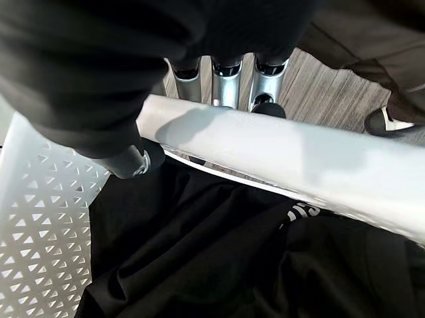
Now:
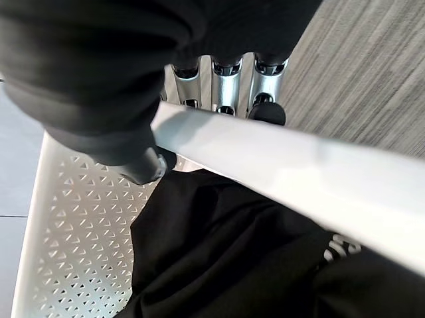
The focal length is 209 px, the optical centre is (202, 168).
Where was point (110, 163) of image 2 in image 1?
on the gripper
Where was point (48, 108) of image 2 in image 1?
on the gripper
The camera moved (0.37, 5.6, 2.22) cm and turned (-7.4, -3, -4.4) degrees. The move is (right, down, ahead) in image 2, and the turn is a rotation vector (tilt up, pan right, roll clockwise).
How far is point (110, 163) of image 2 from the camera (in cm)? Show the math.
Same point in image 1: it moves with the camera, so can't triangulate
Estimated depth ≈ 7.5 cm
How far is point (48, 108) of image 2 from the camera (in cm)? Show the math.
Same point in image 1: it moves with the camera, so can't triangulate
Estimated depth ≈ 4.7 cm
